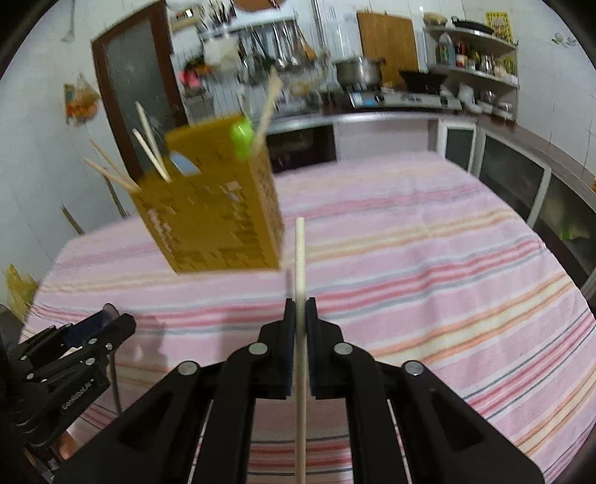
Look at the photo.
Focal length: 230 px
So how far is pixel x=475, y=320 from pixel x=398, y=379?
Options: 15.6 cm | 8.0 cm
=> 15.6 cm
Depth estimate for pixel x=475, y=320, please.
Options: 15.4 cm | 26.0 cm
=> 15.4 cm
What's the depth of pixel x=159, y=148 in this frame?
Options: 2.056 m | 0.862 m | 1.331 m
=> 1.331 m
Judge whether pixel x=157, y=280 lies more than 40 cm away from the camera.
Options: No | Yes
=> No
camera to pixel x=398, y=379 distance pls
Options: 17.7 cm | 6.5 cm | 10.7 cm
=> 6.5 cm
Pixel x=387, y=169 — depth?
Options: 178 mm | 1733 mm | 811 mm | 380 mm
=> 380 mm
